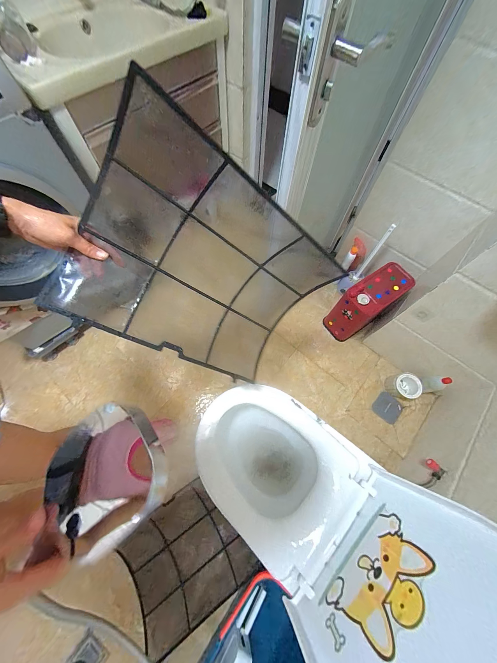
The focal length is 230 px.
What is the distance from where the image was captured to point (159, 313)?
1156 mm

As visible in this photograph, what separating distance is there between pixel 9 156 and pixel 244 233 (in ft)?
2.309

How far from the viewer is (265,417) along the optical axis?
80.0 cm

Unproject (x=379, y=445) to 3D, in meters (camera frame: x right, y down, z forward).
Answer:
(0.593, 0.514, 1.039)

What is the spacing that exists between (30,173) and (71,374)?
839mm

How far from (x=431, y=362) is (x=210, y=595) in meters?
1.227

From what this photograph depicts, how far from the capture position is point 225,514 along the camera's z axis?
0.594 metres

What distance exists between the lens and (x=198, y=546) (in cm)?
86.4

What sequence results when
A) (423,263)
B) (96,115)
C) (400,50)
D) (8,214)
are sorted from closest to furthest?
(8,214) → (400,50) → (96,115) → (423,263)

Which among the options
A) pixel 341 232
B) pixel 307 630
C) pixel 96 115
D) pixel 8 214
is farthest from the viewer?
pixel 341 232

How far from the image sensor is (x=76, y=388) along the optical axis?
110.0 centimetres

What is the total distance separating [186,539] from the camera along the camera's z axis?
0.873m

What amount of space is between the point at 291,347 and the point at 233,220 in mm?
871

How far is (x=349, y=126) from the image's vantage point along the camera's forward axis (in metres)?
0.816

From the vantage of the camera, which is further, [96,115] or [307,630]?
[96,115]

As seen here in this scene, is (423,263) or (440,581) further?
(423,263)

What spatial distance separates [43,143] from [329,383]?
4.376ft

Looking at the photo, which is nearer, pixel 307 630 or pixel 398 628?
pixel 398 628

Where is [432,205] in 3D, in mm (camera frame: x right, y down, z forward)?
(757, -516, 945)

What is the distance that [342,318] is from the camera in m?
1.134

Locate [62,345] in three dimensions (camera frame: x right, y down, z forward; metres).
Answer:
(-0.920, 0.069, 1.141)

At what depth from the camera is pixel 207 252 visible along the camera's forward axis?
47.8 centimetres

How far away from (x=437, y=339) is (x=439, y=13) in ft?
3.000
